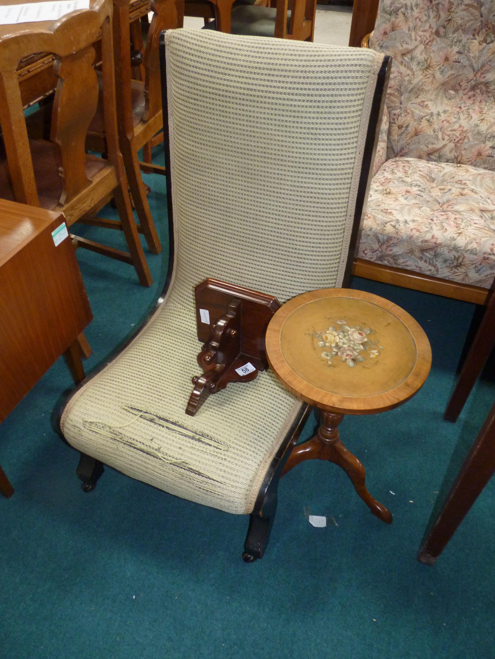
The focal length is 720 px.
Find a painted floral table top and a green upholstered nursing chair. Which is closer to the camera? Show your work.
Painted floral table top: pixel (348, 346), depth ~ 130.2 cm
Green upholstered nursing chair: pixel (237, 239), depth ~ 151.2 cm
Depths: 130.2 < 151.2
Answer: painted floral table top
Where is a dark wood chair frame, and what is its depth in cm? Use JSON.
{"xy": [298, 424], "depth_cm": 143.8}
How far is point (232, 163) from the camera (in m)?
1.432
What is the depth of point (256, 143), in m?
1.389
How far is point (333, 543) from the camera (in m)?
1.603
